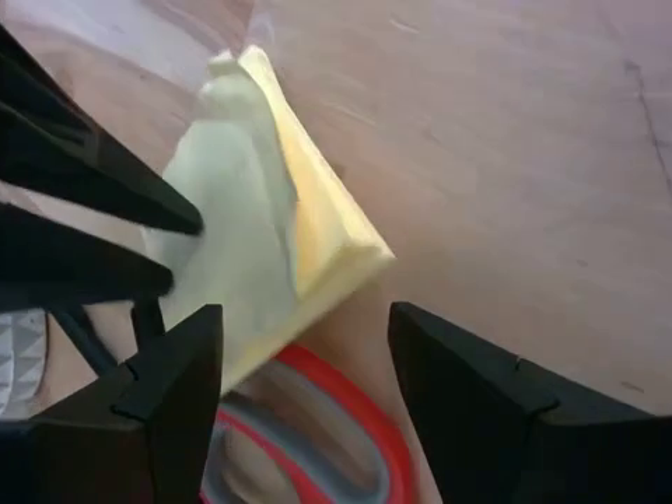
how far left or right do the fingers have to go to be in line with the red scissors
Close to 0.002 m right.
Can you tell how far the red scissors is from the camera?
About 0.121 m.
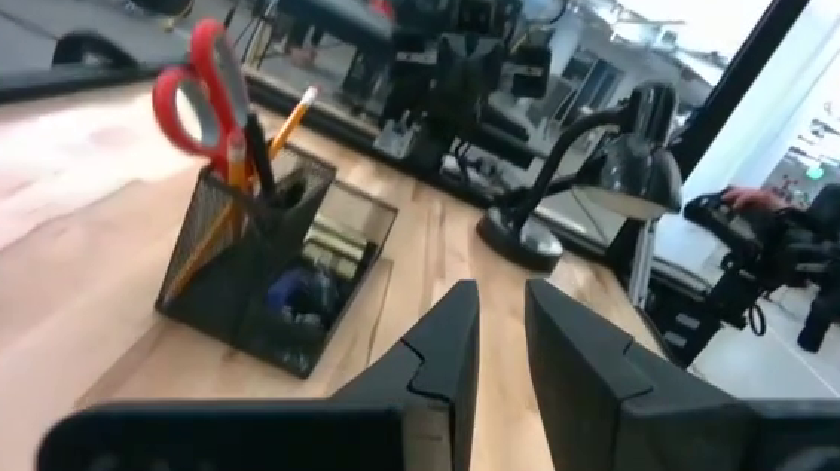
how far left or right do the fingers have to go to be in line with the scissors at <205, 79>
Close to 0.132 m left.
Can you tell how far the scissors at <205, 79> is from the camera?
About 0.228 m.
